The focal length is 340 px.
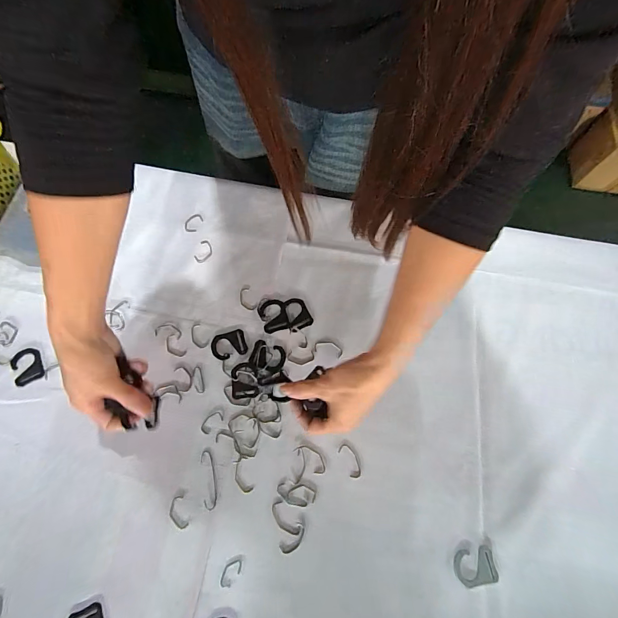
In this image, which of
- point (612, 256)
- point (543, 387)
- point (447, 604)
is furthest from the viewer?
point (612, 256)

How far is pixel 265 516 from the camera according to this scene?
1.257 feet

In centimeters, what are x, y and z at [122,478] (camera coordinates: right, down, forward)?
(-21.5, 19.5, 39.5)

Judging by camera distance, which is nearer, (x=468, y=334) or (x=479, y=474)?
(x=479, y=474)

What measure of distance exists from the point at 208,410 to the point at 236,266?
0.637 ft

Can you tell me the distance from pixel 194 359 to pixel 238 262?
0.14 metres

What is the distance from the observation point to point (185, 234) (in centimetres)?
49.6

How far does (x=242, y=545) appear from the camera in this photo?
1.226 feet

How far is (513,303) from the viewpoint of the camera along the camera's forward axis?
481 mm

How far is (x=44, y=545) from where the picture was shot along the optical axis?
1.218ft

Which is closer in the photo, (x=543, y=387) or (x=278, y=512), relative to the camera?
(x=278, y=512)

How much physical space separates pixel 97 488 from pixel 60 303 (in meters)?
0.23

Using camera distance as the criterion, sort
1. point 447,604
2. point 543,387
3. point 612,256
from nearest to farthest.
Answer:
1. point 447,604
2. point 543,387
3. point 612,256

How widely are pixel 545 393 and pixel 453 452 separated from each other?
14.6cm

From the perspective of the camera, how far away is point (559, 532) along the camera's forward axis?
384mm

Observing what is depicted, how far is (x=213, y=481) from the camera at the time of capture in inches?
15.47

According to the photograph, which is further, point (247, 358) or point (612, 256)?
point (612, 256)

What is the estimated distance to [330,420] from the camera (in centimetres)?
34.2

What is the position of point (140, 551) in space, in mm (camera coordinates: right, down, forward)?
(-181, 261, 368)

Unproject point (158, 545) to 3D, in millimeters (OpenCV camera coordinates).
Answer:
(-163, 256, 371)

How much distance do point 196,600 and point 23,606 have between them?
0.576ft

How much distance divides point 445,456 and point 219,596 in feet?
0.95

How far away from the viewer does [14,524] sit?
376mm
